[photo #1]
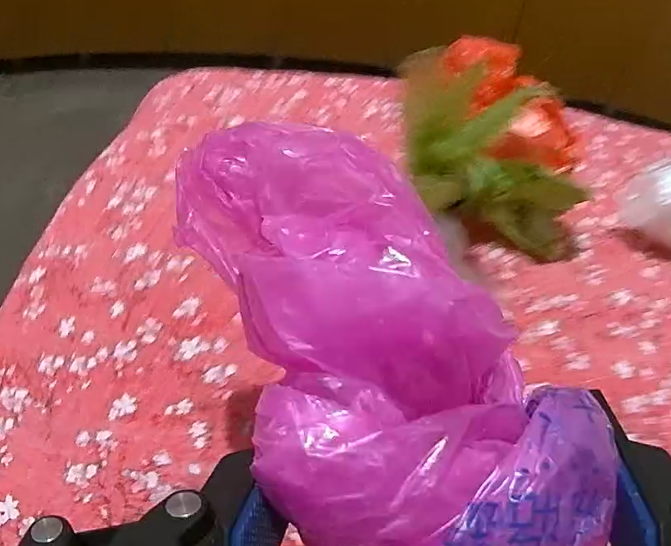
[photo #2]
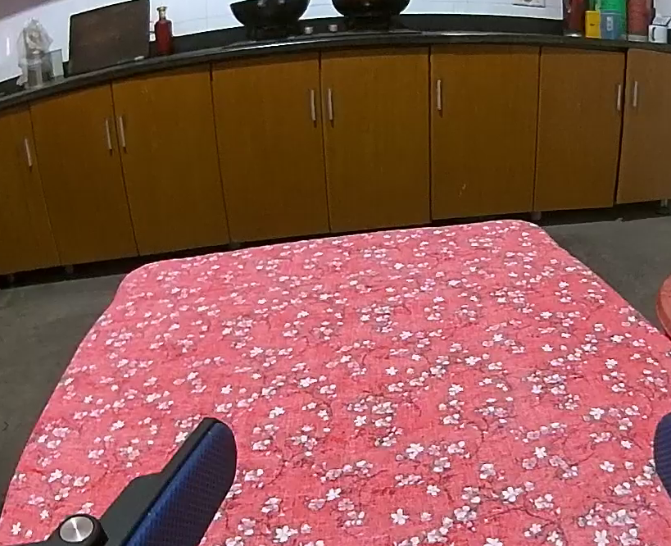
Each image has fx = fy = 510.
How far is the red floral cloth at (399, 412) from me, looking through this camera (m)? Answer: 0.268
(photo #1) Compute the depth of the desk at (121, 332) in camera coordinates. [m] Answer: 0.215
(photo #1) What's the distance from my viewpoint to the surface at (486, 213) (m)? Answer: 0.256
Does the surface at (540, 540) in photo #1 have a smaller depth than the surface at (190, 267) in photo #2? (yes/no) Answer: yes
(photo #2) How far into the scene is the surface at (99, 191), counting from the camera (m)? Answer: 1.753
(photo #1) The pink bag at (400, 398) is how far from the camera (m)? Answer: 0.090
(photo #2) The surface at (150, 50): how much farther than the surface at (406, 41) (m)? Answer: 0.426
